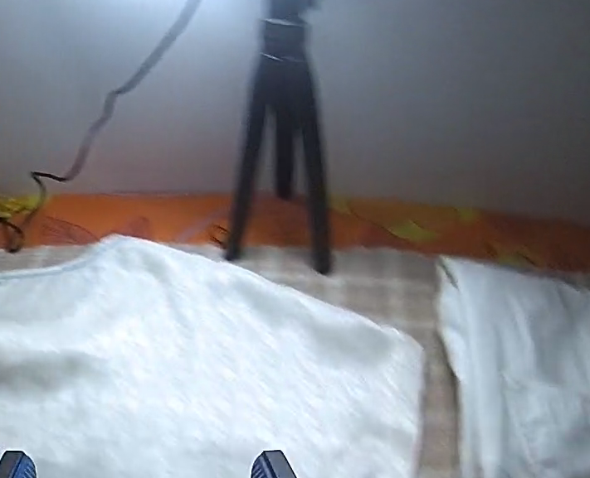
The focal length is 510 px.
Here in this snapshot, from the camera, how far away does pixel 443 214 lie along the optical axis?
18.41 inches

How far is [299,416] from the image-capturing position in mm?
278

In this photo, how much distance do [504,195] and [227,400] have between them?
1.254 ft

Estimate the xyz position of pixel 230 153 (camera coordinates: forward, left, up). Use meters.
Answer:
(0.476, 0.058, 0.080)

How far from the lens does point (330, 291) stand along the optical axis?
1.158ft

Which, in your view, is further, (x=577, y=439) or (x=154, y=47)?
(x=154, y=47)

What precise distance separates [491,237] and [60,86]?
1.338 ft

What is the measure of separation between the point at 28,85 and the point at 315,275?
303mm

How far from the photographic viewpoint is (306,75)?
36.2 cm

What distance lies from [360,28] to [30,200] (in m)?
0.345

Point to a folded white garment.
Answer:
(586, 410)

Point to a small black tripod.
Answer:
[279,128]

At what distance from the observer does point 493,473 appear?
0.229 m

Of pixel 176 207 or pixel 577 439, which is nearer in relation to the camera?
pixel 577 439

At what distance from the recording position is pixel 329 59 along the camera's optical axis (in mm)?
437

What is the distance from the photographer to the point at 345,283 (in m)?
0.358

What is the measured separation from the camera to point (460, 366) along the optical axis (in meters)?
0.275

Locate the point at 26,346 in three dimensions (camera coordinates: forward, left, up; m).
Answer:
(0.304, 0.179, -0.070)

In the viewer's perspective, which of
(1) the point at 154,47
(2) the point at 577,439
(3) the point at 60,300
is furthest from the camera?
(1) the point at 154,47
